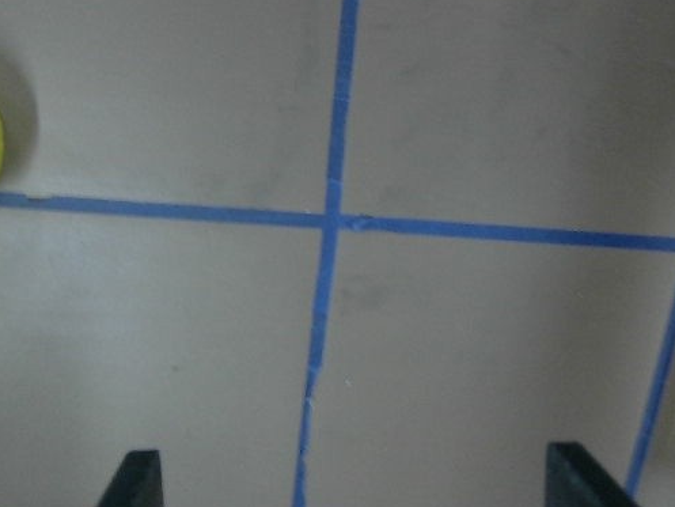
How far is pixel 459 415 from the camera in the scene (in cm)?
44.8

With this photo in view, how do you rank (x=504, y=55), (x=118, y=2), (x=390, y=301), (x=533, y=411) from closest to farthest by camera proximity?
(x=118, y=2), (x=504, y=55), (x=390, y=301), (x=533, y=411)

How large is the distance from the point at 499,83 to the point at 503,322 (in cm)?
15.6

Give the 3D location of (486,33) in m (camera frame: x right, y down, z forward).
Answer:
(0.088, -0.130, 0.375)

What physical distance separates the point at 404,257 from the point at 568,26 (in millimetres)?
170

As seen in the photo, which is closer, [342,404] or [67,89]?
[67,89]

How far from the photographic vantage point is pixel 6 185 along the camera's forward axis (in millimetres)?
379

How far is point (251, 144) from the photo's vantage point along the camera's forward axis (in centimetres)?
38.3

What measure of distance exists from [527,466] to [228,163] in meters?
0.300

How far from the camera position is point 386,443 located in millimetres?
450

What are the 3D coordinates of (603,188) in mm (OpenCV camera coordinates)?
(168, -42, 409)

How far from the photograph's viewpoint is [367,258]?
410mm

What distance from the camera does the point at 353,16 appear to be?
366 mm

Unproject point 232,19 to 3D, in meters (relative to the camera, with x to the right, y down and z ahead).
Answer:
(-0.061, -0.136, 0.361)

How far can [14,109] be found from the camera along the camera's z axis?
14.44 inches

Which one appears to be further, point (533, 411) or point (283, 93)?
point (533, 411)

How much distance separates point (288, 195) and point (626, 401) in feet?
0.911

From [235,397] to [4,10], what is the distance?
280 millimetres

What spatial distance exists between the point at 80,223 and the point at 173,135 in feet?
0.269

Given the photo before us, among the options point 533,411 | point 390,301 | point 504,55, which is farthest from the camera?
point 533,411

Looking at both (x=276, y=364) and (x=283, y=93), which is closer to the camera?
(x=283, y=93)

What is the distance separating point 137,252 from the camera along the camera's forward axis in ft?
1.301

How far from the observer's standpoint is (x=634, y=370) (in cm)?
44.8
